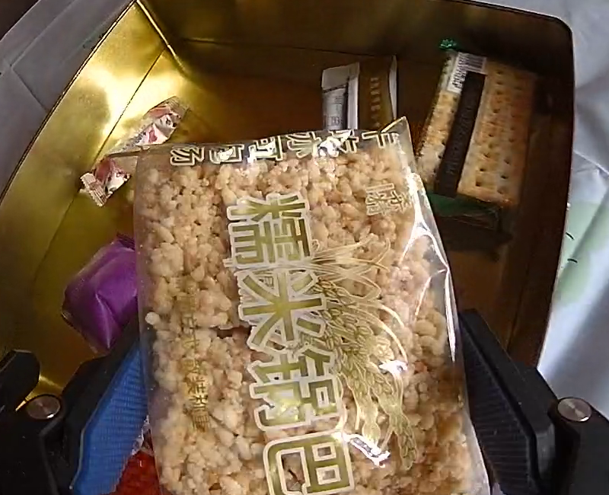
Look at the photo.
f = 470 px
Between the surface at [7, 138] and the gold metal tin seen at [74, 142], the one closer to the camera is the gold metal tin seen at [74, 142].
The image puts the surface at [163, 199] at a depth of 0.11 m.
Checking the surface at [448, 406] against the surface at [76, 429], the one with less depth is the surface at [76, 429].
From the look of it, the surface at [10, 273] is 0.25 m from the camera.
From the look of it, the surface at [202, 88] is 0.29 m from the camera.
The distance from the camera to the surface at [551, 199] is 0.17 m.
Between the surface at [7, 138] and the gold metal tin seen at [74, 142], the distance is 0.13 m.
